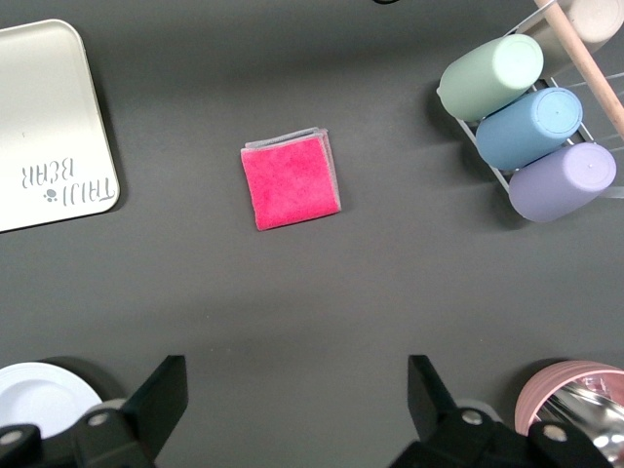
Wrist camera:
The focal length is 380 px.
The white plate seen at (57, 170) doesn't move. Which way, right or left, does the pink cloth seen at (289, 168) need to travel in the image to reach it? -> Left.
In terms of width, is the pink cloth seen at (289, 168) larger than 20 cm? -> No.
